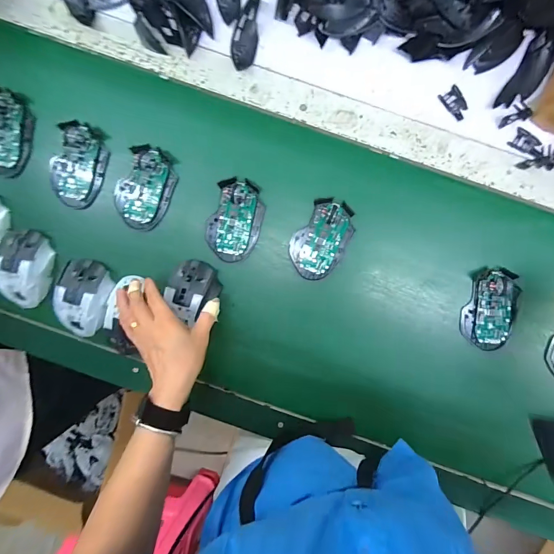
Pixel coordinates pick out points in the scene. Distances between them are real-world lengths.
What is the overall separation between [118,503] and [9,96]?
0.542 metres

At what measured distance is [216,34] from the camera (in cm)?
45.2

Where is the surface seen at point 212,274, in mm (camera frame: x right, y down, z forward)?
(-88, -4, 485)

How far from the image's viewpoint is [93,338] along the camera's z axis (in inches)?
21.45

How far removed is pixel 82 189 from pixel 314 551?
51.7 centimetres

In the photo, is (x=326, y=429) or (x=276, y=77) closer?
(x=276, y=77)

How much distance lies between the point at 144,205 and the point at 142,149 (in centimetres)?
7.4

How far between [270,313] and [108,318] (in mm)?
228

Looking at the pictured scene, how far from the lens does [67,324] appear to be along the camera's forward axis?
525 mm

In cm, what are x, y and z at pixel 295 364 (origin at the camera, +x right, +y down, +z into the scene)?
(3.2, 13.6, 51.6)

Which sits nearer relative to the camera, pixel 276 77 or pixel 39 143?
pixel 276 77

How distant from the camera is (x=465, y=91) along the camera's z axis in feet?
1.369

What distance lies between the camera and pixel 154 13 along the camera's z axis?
0.464 metres

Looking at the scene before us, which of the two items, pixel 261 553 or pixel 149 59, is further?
pixel 149 59

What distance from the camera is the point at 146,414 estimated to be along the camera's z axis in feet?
1.269

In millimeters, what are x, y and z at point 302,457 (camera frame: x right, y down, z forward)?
(37, 242, 444)

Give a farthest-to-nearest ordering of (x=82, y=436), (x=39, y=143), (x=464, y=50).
(x=82, y=436), (x=39, y=143), (x=464, y=50)

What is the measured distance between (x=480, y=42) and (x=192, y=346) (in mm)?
523

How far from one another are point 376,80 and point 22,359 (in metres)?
0.752

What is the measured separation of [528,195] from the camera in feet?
1.375

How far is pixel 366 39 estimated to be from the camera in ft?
1.400

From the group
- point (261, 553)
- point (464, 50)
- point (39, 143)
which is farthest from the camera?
point (39, 143)

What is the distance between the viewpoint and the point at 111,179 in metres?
0.515
